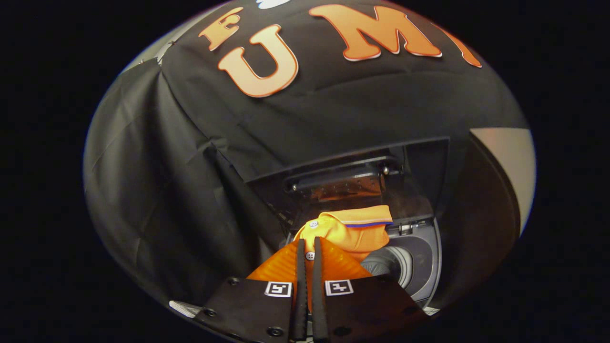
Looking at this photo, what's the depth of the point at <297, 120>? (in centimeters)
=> roughly 56.0 cm
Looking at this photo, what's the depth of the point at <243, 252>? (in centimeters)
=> roughly 68.1 cm
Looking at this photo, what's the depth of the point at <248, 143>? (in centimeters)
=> roughly 67.8 cm
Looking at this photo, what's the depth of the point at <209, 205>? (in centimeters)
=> roughly 60.1 cm
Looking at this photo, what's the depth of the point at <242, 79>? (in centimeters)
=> roughly 43.5 cm
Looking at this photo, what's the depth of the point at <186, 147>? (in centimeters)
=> roughly 51.0 cm
